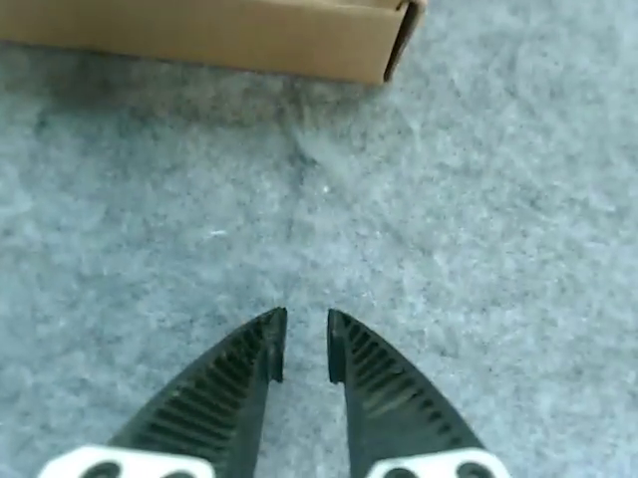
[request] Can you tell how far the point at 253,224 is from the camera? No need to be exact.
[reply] 14 centimeters
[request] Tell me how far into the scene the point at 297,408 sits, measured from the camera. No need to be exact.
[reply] 13 centimeters
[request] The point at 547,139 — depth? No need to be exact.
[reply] 15 centimeters
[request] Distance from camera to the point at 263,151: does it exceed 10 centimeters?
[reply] Yes
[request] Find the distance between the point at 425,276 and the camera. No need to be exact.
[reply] 14 centimeters
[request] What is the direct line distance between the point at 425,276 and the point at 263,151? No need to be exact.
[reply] 7 centimeters
